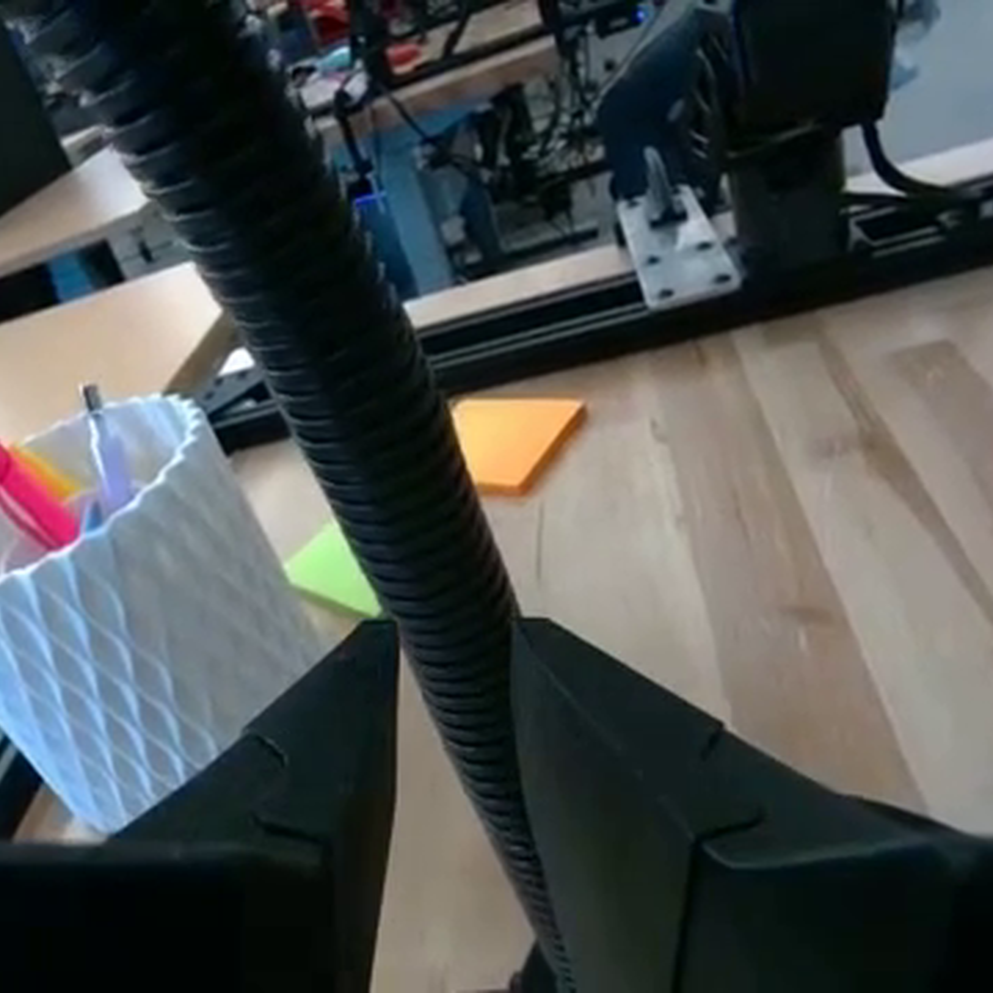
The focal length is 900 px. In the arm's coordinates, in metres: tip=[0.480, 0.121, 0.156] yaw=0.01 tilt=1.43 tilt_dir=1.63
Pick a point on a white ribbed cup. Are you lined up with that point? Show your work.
White ribbed cup: pixel (117, 649)
Where the gripper would land if it went straight down: (470, 669)
Error right in the image ≈ -0.124 m
Error up in the image ≈ 0.134 m
Image right, in the arm's axes = (cos(yaw), sin(yaw)) = (cos(0.01), sin(0.01)) = (1.000, 0.010)
Image up, in the arm's axes = (-sin(yaw), cos(yaw)) = (-0.010, 1.000)
Move = error right * image right + error up * image up = -0.124 * (1.000, 0.010) + 0.134 * (-0.010, 1.000) = (-0.125, 0.133) m
Goal = tip + move = (0.480, 0.121) + (-0.125, 0.133) = (0.355, 0.254) m
Length of the move = sqrt((-0.125)^2 + 0.133^2) = 0.183 m
Lined up (within 0.02 m)? 0.183 >= 0.02, so no
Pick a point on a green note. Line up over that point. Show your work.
Green note: pixel (332, 575)
Where the gripper would land if it went straight down: (470, 669)
Error right in the image ≈ -0.087 m
Error up in the image ≈ 0.260 m
Image right, in the arm's axes = (cos(yaw), sin(yaw)) = (cos(0.01), sin(0.01)) = (1.000, 0.010)
Image up, in the arm's axes = (-sin(yaw), cos(yaw)) = (-0.010, 1.000)
Move = error right * image right + error up * image up = -0.087 * (1.000, 0.010) + 0.260 * (-0.010, 1.000) = (-0.090, 0.259) m
Goal = tip + move = (0.480, 0.121) + (-0.090, 0.259) = (0.390, 0.380) m
Length of the move = sqrt((-0.090)^2 + 0.259^2) = 0.274 m
Already lined up (within 0.02 m)? 0.274 >= 0.02, so no
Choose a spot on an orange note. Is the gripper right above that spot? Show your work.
Orange note: pixel (514, 437)
Where the gripper would land if it went straight down: (470, 669)
Error right in the image ≈ 0.010 m
Error up in the image ≈ 0.332 m
Image right, in the arm's axes = (cos(yaw), sin(yaw)) = (cos(0.01), sin(0.01)) = (1.000, 0.010)
Image up, in the arm's axes = (-sin(yaw), cos(yaw)) = (-0.010, 1.000)
Move = error right * image right + error up * image up = 0.010 * (1.000, 0.010) + 0.332 * (-0.010, 1.000) = (0.007, 0.332) m
Goal = tip + move = (0.480, 0.121) + (0.007, 0.332) = (0.487, 0.453) m
Length of the move = sqrt(0.007^2 + 0.332^2) = 0.332 m
Lined up (within 0.02 m)? 0.332 >= 0.02, so no
